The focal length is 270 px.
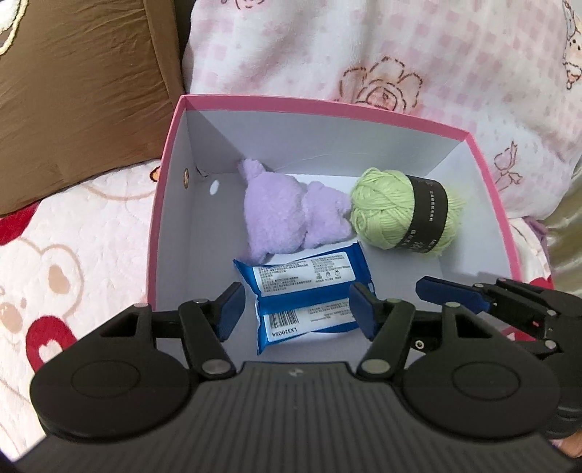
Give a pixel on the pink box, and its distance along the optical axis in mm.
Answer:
(171, 146), 164 mm

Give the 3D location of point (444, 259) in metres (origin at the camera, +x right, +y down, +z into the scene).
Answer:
(0.177, 0.041, 0.283)

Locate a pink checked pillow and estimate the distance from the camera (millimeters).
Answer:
(364, 55), 206 millimeters

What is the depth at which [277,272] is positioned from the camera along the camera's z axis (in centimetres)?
22.1

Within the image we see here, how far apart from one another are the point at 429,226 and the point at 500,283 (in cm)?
8.8

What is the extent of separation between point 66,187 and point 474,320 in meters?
0.364

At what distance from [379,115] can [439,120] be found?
0.097m

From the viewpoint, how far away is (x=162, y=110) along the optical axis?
0.743 ft

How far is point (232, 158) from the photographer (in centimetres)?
25.7

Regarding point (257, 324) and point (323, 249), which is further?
point (323, 249)

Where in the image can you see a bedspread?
[55,255]

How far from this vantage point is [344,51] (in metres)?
0.202

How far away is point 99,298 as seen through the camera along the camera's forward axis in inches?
7.92

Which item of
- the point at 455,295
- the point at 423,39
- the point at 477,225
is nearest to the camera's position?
the point at 455,295

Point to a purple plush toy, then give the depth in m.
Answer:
(287, 222), 0.231 m

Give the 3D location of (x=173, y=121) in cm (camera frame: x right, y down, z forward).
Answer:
(-8.3, -7.0, 16.5)

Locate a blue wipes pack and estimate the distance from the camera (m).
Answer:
(302, 291), 0.222 m

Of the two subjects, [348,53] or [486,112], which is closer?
[348,53]

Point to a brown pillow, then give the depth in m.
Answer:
(80,80), 0.157 m

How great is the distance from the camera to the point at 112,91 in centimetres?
18.2

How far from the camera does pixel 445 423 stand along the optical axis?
0.037m

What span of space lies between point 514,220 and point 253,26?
46.2 centimetres

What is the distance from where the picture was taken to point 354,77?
22.0 cm
